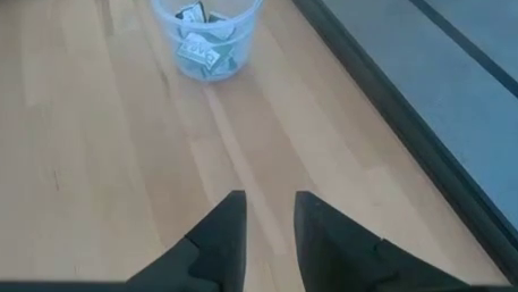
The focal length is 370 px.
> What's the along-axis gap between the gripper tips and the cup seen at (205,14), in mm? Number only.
341
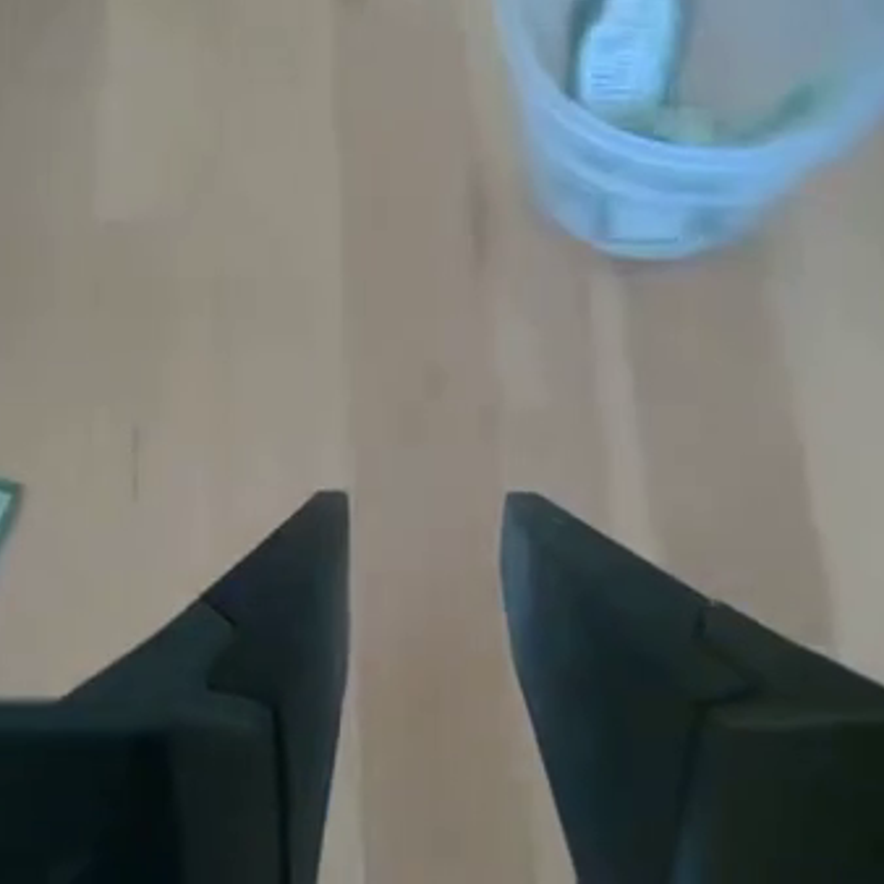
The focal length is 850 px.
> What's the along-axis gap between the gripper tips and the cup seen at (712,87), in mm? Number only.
203
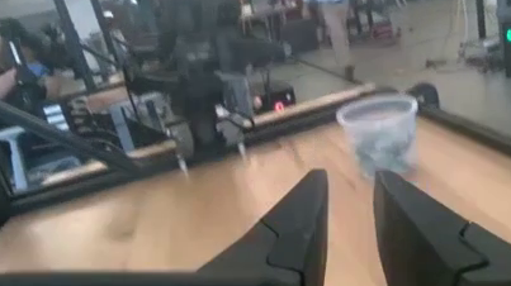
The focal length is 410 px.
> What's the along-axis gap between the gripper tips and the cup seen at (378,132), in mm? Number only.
369
